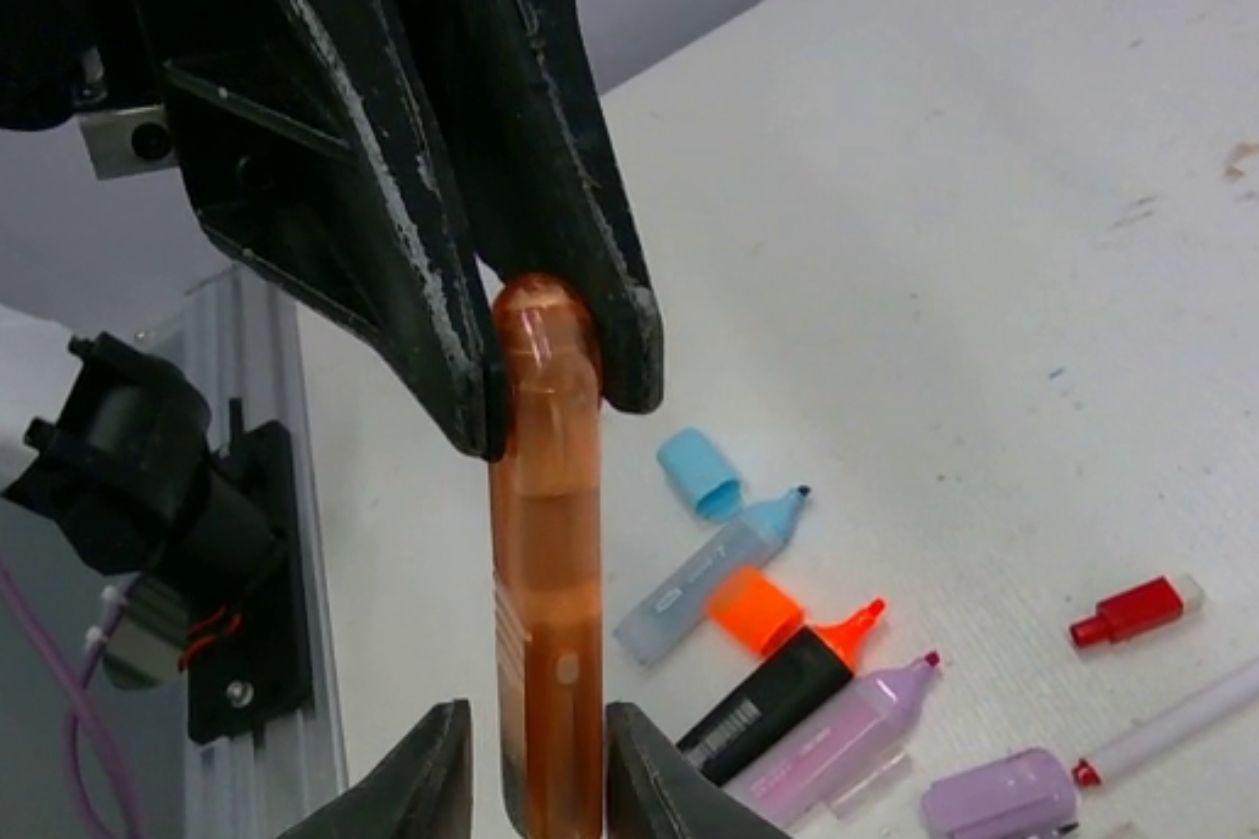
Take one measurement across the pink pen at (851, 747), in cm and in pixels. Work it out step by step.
Real span ≈ 2.7 cm
Endpoints: (820, 710), (871, 772)
Apparent span = √((871 - 820)² + (772 - 710)²) = 80 px
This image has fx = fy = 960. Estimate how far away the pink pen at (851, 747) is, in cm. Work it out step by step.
Depth = focal length · real span / apparent span = 960 · 2.7 / 80 = 32.4 cm
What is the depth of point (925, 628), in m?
0.358
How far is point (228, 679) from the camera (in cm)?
48.6
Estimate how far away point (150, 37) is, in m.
0.130
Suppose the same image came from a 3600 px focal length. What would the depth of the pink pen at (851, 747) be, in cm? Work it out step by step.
Depth = focal length · real span / apparent span = 3600 · 2.7 / 80 = 121.5 cm
